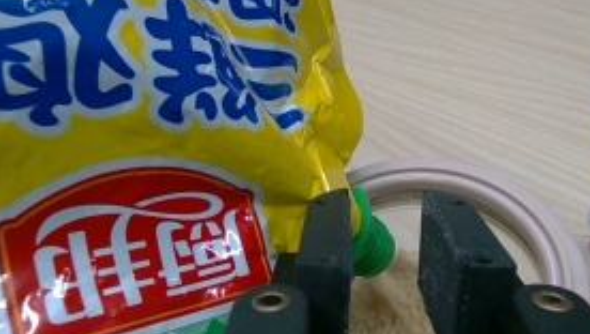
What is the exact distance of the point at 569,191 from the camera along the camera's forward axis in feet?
0.773

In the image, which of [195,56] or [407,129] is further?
[407,129]

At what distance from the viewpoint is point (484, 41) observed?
365 mm

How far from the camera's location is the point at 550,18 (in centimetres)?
37.6

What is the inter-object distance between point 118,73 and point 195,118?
0.014 meters

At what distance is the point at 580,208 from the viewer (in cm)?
22.6

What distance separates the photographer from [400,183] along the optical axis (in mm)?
138

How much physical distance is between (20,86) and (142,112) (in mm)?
19

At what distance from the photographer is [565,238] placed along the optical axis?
108 mm

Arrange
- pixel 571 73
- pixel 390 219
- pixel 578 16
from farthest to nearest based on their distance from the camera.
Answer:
1. pixel 578 16
2. pixel 571 73
3. pixel 390 219

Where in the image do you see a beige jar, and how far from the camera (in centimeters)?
[537, 232], 11.2 centimeters

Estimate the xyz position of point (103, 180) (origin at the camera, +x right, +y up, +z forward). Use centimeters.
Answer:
(-3.2, -0.2, 8.1)

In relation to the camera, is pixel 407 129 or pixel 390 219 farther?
pixel 407 129

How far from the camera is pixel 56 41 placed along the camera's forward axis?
0.082 metres

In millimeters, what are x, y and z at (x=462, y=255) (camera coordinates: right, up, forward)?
(27, -14, 71)

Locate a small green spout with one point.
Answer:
(370,243)

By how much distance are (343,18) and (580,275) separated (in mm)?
372

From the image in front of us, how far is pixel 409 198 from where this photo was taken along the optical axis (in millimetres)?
140

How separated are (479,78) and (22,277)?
31.6 centimetres
